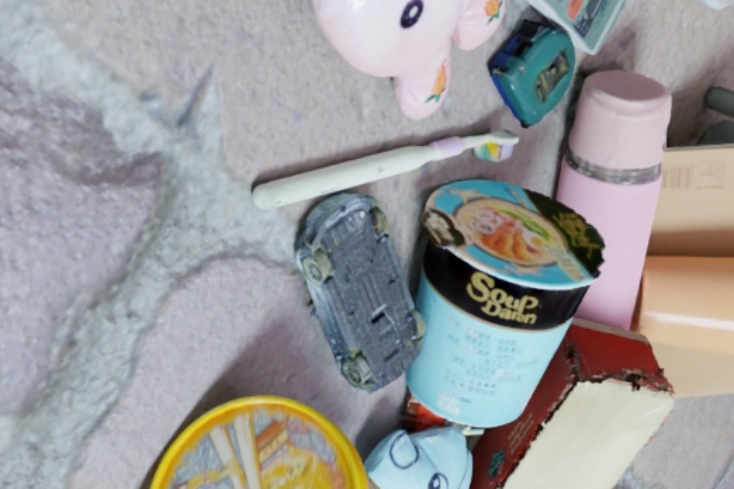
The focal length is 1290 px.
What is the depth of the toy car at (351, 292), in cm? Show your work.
Opposite edges: (327, 196), (389, 384)
Physical size across the line of sight ≈ 11.0 cm
Size in the image = sqrt((389 - 327)^2 + (384 - 196)^2) = 198 px
Depth = focal length * physical size / size in the image = 1290 * 11.0 / 198 = 71.7 cm
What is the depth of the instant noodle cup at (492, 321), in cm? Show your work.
Opposite edges: (484, 179), (484, 431)
Physical size across the line of sight ≈ 15.1 cm
Size in the image = 431 - 179 = 252 px
Depth = focal length * physical size / size in the image = 1290 * 15.1 / 252 = 77.3 cm
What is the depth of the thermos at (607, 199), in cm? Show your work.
Opposite edges: (630, 71), (581, 318)
Physical size across the line of sight ≈ 16.8 cm
Size in the image = sqrt((630 - 581)^2 + (318 - 71)^2) = 252 px
Depth = focal length * physical size / size in the image = 1290 * 16.8 / 252 = 86.0 cm
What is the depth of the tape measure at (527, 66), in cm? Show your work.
Opposite edges: (565, 31), (507, 107)
Physical size across the line of sight ≈ 5.6 cm
Size in the image = sqrt((565 - 507)^2 + (107 - 31)^2) = 96 px
Depth = focal length * physical size / size in the image = 1290 * 5.6 / 96 = 75.2 cm
